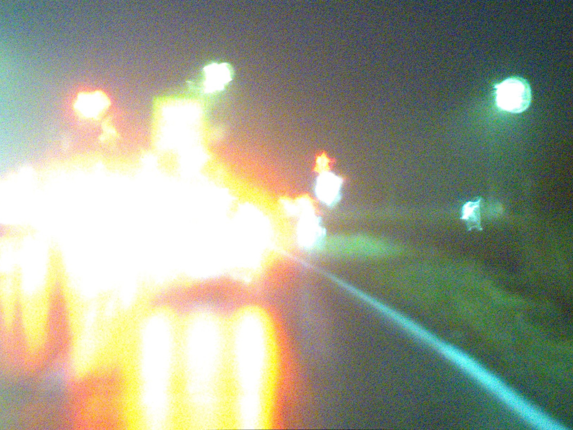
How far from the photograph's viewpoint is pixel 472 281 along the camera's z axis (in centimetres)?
2091

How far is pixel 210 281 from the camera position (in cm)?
1655

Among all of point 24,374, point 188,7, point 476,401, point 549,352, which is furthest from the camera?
point 188,7

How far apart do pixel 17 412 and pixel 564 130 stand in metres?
15.2

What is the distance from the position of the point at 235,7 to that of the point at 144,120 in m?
7.92

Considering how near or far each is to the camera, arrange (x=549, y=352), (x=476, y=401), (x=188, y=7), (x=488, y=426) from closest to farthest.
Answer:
(x=488, y=426) → (x=476, y=401) → (x=549, y=352) → (x=188, y=7)

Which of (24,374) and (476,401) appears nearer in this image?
(476,401)

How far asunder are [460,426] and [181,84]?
6059 centimetres

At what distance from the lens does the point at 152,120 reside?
67.4 metres

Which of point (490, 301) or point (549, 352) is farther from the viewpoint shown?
point (490, 301)

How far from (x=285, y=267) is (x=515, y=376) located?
6815 mm

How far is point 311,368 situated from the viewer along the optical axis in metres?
10.4

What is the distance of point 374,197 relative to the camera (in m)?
69.7

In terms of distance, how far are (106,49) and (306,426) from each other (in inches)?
2385

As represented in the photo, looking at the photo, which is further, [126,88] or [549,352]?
[126,88]

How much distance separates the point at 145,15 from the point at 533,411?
6039 cm

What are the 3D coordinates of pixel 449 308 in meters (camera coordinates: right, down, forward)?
(2.17, 1.24, 16.34)

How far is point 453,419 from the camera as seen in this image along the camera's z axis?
27.1ft

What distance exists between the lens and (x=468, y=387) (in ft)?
31.5

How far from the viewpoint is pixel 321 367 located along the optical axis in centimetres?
1020

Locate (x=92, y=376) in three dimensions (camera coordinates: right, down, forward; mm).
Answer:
(-1550, 1276, 9811)

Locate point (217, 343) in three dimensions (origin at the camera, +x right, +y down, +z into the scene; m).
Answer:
(-0.93, 1.72, 16.57)

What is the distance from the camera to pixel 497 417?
827 cm
